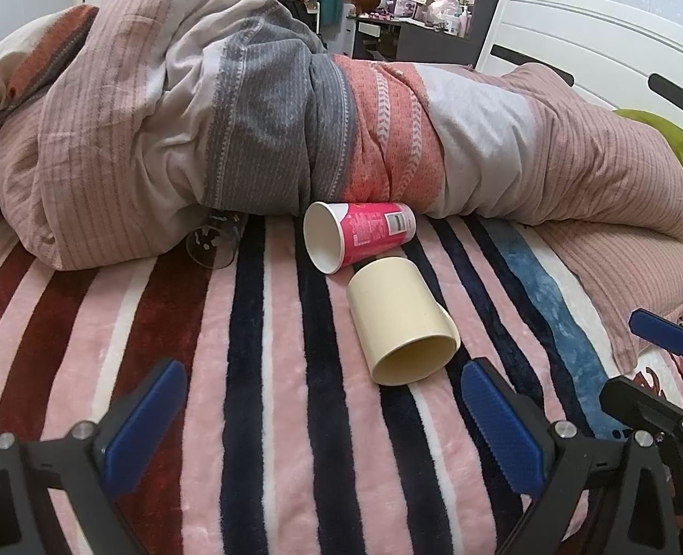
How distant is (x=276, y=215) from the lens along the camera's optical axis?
0.418 metres

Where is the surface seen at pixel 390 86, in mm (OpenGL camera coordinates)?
(65, 242, -366)

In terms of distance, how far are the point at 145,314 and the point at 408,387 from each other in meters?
0.278

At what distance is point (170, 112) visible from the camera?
0.853 feet

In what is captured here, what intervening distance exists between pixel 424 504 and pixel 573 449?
8.13 inches

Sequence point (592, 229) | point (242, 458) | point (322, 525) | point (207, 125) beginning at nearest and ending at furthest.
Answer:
point (322, 525)
point (242, 458)
point (207, 125)
point (592, 229)

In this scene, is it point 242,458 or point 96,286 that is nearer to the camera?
point 242,458

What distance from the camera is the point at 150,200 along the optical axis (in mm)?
296

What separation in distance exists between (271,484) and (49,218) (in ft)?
1.081

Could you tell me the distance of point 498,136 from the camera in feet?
1.165

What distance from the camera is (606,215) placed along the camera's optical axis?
40.1 centimetres

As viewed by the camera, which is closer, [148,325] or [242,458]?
[242,458]

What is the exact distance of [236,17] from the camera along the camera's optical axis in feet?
0.914

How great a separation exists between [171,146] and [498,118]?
0.392 meters

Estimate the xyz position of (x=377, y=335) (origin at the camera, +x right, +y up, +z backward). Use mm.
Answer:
(31, -49, -275)

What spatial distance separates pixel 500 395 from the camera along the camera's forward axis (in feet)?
0.293

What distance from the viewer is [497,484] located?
22.3 centimetres

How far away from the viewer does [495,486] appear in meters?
0.223

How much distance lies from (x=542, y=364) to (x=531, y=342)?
0.107 ft

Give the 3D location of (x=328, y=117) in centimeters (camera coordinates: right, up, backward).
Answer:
(-1.3, 17.7, -33.3)

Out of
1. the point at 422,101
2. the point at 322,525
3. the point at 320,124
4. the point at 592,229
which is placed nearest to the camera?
the point at 322,525

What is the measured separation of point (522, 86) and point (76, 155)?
0.768m

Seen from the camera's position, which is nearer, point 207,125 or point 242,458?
point 242,458
